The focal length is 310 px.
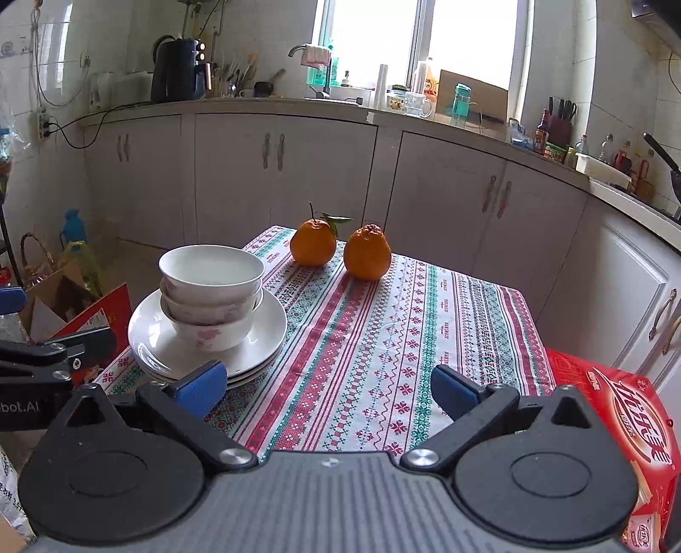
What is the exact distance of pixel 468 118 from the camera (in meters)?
1.174

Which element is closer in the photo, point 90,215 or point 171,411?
point 171,411

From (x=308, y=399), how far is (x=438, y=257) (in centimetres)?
98.1

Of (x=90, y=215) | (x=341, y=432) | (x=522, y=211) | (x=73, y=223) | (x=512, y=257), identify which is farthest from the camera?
(x=90, y=215)

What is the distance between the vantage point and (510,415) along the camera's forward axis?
7.7 cm

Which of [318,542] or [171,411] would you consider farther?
[171,411]

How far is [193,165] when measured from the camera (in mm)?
1191

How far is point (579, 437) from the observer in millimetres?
49

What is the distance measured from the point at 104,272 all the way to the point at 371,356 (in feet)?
5.308

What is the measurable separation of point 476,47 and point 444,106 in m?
0.468

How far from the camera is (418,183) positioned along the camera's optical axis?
103.8 centimetres

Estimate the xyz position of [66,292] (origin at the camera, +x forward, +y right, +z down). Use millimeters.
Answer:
(804, -895, -2)

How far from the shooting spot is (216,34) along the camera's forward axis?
1.237 metres

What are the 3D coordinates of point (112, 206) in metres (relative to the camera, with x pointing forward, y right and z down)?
(1.409, -1.204, -0.475)

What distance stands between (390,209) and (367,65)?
88.2 cm

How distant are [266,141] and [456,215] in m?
0.756

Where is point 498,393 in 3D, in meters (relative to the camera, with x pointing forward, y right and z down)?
(0.085, 0.053, 0.032)

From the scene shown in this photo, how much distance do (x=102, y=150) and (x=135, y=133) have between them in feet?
0.983

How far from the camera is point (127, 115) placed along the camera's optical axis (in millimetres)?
1100

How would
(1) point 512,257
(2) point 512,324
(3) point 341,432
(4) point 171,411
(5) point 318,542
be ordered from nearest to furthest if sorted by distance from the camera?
1. (5) point 318,542
2. (4) point 171,411
3. (3) point 341,432
4. (2) point 512,324
5. (1) point 512,257

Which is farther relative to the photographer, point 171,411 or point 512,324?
point 512,324

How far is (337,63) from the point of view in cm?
131.2

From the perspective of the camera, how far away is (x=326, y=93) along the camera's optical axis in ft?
4.053
